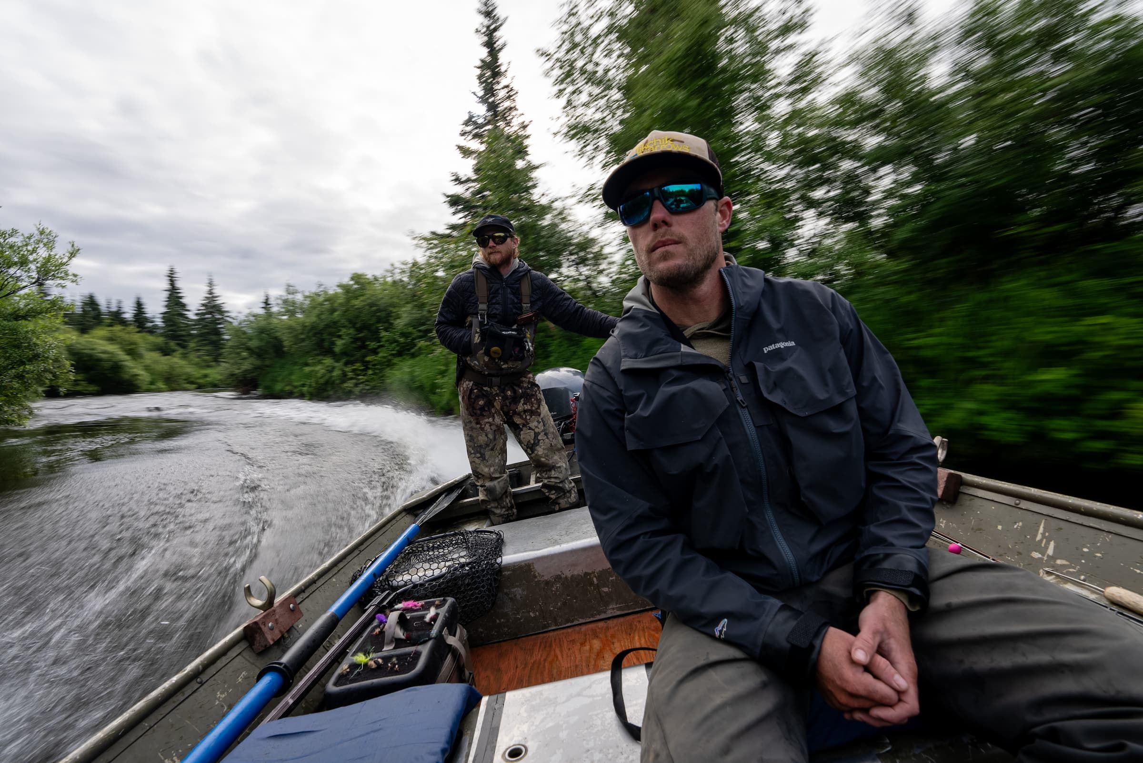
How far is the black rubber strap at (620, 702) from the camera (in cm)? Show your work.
Edges: (651, 647), (635, 740)
Real size: about 27.4 cm
Size in pixels = sqrt((651 - 635)^2 + (740 - 647)^2) = 94 px
Focal length: about 540 px
Depth = focal length * real size / size in pixels = 540 * 27.4 / 94 = 157.4 cm
